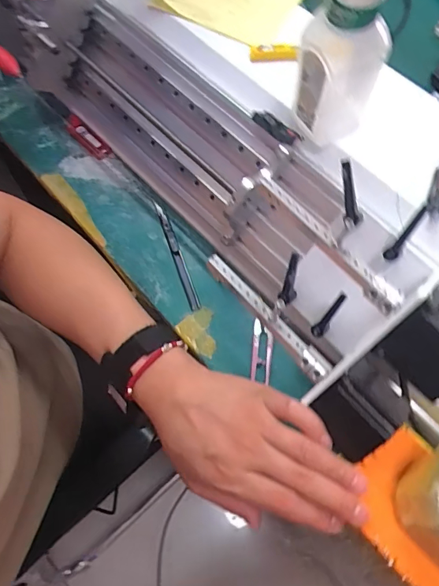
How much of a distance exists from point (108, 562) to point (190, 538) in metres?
0.194

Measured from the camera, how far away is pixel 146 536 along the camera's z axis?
1.045m

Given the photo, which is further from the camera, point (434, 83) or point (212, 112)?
point (434, 83)

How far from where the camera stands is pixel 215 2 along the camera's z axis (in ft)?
1.652

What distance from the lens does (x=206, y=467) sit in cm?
34.8

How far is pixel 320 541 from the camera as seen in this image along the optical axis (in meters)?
1.034

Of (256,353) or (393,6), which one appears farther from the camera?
(393,6)

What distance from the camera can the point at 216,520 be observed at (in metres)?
1.112

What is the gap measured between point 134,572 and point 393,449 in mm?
897

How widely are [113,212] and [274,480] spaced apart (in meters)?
0.369

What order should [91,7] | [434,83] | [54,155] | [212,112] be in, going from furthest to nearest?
[434,83], [54,155], [91,7], [212,112]

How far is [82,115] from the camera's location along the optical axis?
611 mm

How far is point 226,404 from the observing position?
362 millimetres

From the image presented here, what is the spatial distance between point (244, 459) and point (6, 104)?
58.6cm

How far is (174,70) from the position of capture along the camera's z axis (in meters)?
0.500

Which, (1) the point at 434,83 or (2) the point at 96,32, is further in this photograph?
(1) the point at 434,83

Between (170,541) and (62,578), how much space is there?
0.816ft

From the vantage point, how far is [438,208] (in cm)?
39.6

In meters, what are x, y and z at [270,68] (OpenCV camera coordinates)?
(0.055, -0.243, 0.489)

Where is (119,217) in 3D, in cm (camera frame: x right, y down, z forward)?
(-12.2, -9.3, 55.4)

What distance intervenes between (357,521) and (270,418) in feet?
0.307

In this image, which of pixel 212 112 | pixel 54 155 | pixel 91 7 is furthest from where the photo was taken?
pixel 54 155

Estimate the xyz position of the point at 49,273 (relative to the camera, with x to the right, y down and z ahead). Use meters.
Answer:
(-0.150, -0.018, 0.399)
